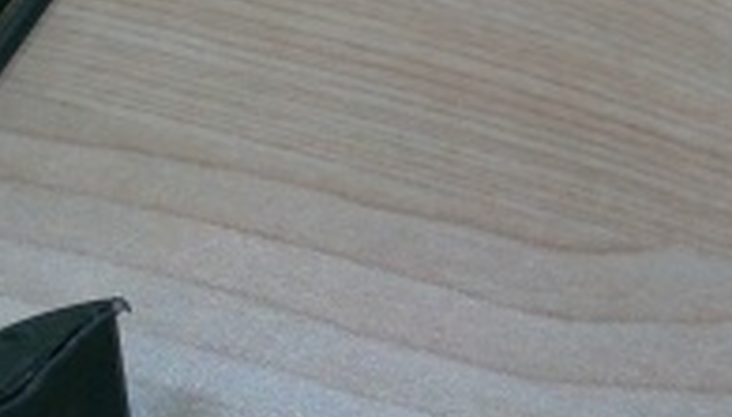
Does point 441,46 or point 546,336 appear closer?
point 546,336

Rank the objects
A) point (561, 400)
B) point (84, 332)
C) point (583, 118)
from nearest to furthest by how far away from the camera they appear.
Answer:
point (84, 332) < point (561, 400) < point (583, 118)

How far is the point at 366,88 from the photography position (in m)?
0.126

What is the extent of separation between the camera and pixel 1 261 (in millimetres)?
115

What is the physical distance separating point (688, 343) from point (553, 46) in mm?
51

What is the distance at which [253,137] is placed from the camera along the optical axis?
122 mm

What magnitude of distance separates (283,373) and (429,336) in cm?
1.9

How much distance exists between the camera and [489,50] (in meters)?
0.127

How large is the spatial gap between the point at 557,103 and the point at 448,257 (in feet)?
0.100

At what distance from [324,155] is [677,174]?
50mm

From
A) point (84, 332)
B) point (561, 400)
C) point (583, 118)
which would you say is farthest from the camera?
point (583, 118)

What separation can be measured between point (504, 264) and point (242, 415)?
0.039 m

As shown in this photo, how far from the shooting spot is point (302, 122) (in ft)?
0.404

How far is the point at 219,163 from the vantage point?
0.396 ft

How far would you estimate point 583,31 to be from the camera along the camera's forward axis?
0.128 meters

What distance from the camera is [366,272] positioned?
10.9cm

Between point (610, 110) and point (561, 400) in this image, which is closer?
point (561, 400)

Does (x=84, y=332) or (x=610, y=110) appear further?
(x=610, y=110)

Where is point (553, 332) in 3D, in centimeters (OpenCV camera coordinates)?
(2.4, 1.6, 10.2)

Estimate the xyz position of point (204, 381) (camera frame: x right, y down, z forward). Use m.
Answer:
(-0.020, 0.022, 0.103)

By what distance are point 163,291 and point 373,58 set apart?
0.047m

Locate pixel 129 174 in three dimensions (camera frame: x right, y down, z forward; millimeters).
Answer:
(-33, -4, 121)

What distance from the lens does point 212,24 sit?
135mm
